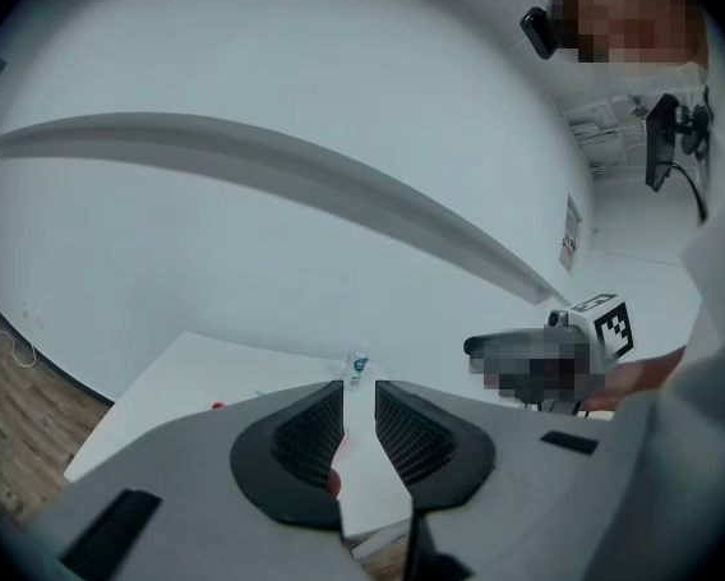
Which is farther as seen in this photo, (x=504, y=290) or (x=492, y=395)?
(x=492, y=395)

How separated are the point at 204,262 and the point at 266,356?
414mm

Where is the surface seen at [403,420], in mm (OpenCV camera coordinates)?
(18, 57, 74)

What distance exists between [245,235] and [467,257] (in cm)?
103.1

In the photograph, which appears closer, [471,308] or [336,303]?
[336,303]

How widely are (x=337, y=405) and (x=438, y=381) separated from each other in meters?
1.17

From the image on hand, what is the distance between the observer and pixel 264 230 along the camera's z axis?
63.6cm

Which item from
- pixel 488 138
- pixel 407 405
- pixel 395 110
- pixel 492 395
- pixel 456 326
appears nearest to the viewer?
pixel 407 405

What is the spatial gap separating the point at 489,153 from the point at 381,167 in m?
0.59

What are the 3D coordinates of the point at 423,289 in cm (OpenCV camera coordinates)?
(28.6, -0.6, 88.6)

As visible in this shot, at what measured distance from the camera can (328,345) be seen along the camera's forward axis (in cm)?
79.5

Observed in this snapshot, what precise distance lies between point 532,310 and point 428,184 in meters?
1.46

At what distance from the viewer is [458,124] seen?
0.61m

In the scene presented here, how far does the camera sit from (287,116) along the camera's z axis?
44.2 centimetres

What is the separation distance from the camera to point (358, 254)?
2.494 ft

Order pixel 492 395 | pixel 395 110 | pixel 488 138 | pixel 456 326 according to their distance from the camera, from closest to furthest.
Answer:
pixel 395 110
pixel 488 138
pixel 456 326
pixel 492 395

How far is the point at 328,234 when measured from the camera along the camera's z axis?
0.71 meters

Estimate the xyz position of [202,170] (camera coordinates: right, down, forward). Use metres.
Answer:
(-0.587, -0.440, 0.515)

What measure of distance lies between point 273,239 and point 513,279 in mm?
1429

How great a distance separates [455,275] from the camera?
93.4 centimetres

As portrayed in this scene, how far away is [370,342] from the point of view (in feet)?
2.81

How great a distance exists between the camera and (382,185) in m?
0.67

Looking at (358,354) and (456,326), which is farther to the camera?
(456,326)
